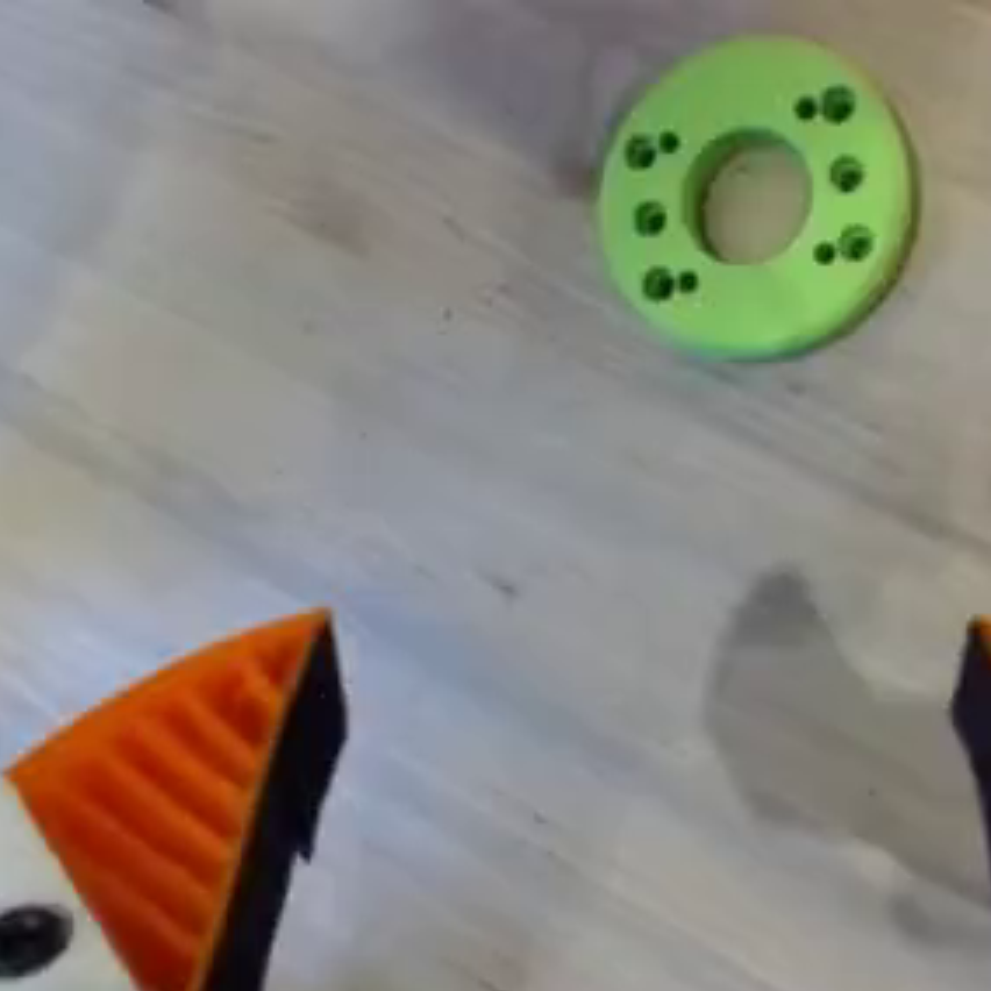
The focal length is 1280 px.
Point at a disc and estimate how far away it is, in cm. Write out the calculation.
Pixel: (755, 200)
Edge pixels: (646, 314), (873, 87)
Size in pixels = sqrt((873 - 646)^2 + (314 - 87)^2) = 321 px
Physical size: about 8.7 cm
Depth = focal length * physical size / size in pixels = 1280 * 8.7 / 321 = 34.7 cm
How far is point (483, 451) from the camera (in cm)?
41.5
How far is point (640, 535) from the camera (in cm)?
39.9
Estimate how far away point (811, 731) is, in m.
0.385
